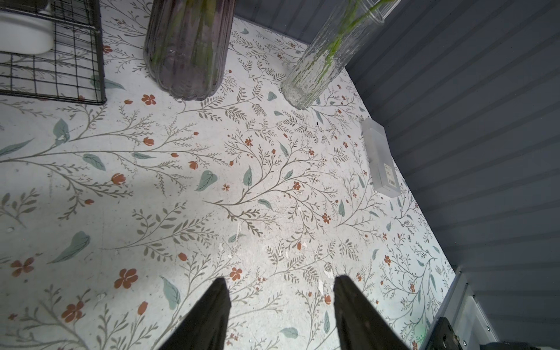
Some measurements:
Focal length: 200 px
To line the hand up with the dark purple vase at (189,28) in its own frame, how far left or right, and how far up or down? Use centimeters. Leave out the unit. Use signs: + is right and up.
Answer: (-10.1, 12.6)
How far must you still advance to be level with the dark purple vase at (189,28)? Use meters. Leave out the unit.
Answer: 0.202
